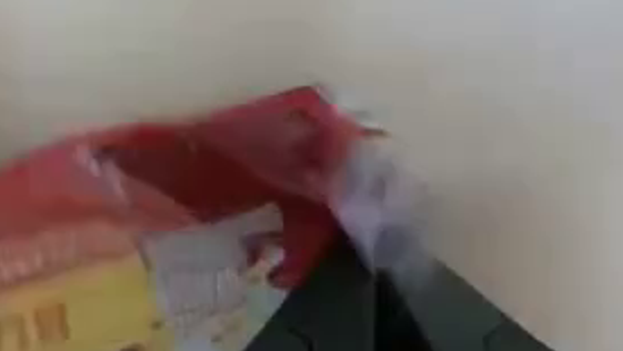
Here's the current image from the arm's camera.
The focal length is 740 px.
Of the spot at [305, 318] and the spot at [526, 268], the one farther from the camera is the spot at [526, 268].
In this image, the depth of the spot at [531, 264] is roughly 0.130 meters.
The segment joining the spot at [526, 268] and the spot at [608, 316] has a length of 0.018 meters.
